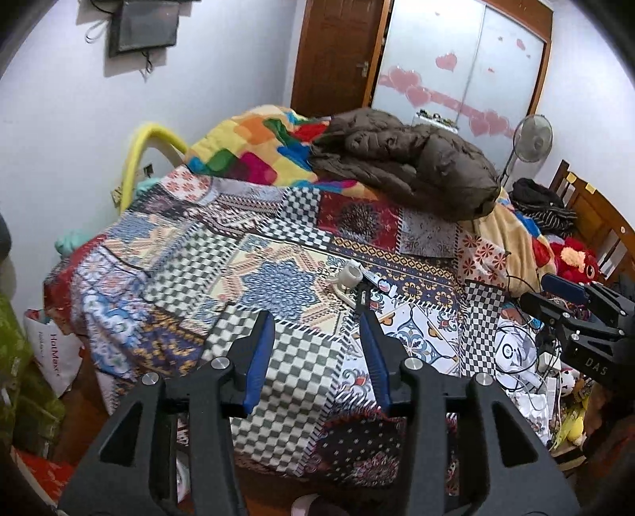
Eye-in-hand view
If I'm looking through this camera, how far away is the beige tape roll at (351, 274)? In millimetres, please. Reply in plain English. Relative to the camera, the beige tape roll at (351, 274) sits at a depth of 428 mm.
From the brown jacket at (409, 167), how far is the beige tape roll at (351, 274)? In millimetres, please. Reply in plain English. The estimated distance from the beige tape roll at (351, 274) to the brown jacket at (409, 167) is 306 mm.
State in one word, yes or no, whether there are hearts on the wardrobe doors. Yes
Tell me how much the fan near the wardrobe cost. I can't tell the fan's price from the photo.
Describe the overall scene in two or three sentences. This is a cluttered bedroom with a bed covered in a patchwork spread, a colourful blanket and a dark puffy jacket. Behind the bed are a brown wooden door, a wardrobe with pink hearts on its pale sliding doors, and a fan. Black and blue gripper jaws reach in from the bottom and right of the view.
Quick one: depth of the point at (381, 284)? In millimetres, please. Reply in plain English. Measured from the camera, the point at (381, 284) is 429 mm away.
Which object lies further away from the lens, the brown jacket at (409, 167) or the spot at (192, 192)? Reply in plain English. Of the brown jacket at (409, 167) and the spot at (192, 192), the one sitting further away is the spot at (192, 192).
